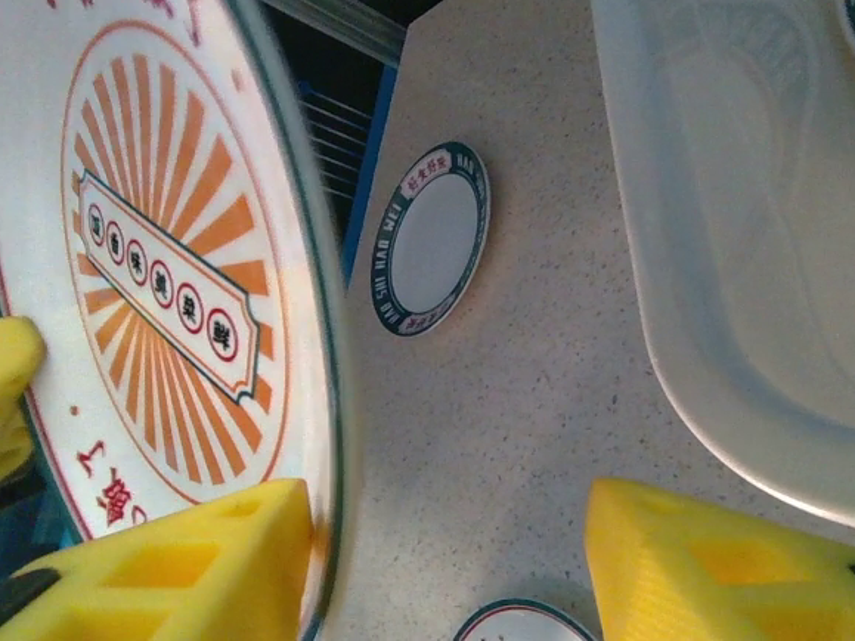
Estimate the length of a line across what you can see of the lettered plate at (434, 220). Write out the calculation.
Real size ≈ 17.8 cm
Edges: (399, 333), (462, 144)
Size in pixels = √((462 - 399)² + (333 - 144)²) = 199 px
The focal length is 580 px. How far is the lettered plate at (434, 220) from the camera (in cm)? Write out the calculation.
Depth = focal length · real size / size in pixels = 580 · 17.8 / 199 = 51.9 cm
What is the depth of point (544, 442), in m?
0.371
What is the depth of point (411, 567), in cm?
45.2
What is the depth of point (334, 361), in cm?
8.2
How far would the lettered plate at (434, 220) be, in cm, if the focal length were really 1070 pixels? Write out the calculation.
Depth = focal length · real size / size in pixels = 1070 · 17.8 / 199 = 95.7 cm
